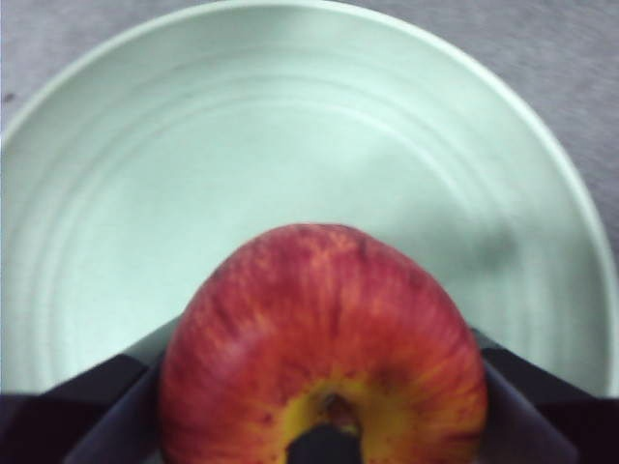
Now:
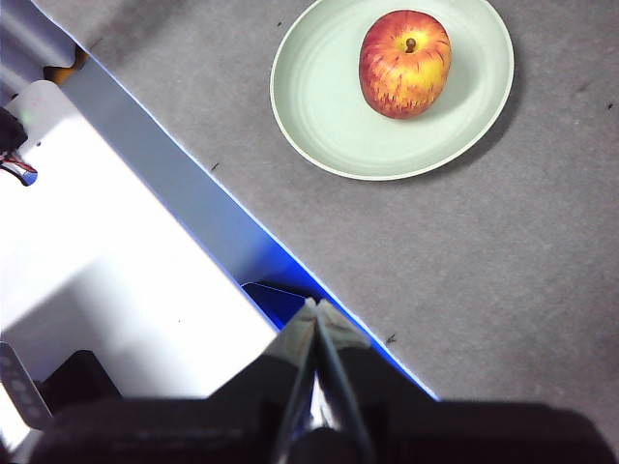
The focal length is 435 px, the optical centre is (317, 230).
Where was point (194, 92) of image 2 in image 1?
out of view
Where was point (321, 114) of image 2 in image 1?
hidden
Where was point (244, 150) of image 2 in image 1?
out of view
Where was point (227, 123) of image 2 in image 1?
out of view
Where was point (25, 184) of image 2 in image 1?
out of view
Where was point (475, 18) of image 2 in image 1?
[498, 143]
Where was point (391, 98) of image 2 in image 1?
out of view
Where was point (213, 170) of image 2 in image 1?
out of view
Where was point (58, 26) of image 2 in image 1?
out of view
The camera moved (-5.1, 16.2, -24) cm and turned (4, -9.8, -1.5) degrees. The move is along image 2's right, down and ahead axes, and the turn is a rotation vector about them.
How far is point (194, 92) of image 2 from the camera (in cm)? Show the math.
Match in image 1: out of view, so can't triangulate
Estimated depth ≈ 43.1 cm
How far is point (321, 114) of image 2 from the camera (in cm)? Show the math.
Match in image 1: hidden, so can't triangulate
Estimated depth ≈ 39.1 cm
